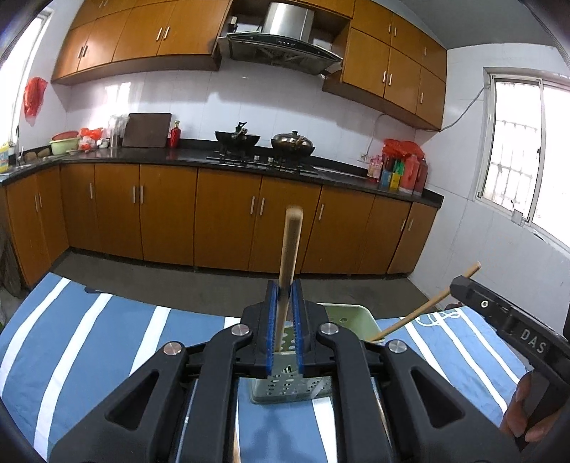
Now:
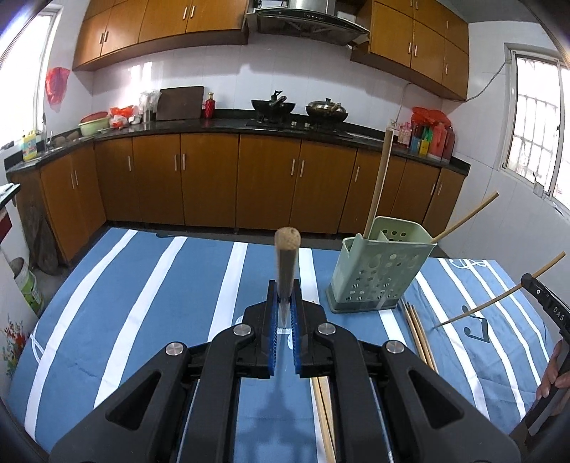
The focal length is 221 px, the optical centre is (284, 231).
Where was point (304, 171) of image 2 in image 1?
[264, 210]
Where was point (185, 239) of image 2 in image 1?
[110, 297]
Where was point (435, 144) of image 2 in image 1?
[406, 177]
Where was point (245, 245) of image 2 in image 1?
[167, 310]
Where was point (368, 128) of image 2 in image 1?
[337, 162]
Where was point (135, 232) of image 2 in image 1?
[68, 282]
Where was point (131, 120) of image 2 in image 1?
[99, 143]
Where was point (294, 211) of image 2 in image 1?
[254, 250]
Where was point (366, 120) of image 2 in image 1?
[335, 154]
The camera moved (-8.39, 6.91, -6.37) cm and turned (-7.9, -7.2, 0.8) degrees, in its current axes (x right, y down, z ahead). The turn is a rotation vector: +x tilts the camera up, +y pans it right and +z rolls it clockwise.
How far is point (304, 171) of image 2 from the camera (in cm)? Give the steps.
Match in image 1: (264, 210)
Lens distortion: small
Corrected for the turn = (264, 210) rotated by (7.9, 7.2, -0.8) degrees = (291, 179)
Parallax in x = 291 - 304 = -13 px
Pixels from centre = 291 - 284 = 7 px
Depth = (focal length * move right - pixels from centre * move ahead) / parallax = (221 * (-8.39) - 7 * (-6.37)) / (-13) = (-1854.19 - (-44.59)) / (-13) = -1809.6 / (-13) = 139.2 cm
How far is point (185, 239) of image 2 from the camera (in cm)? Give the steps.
Match in image 1: (110, 297)
Lens distortion: too large to triangulate
Depth by eye: about 42.7 cm
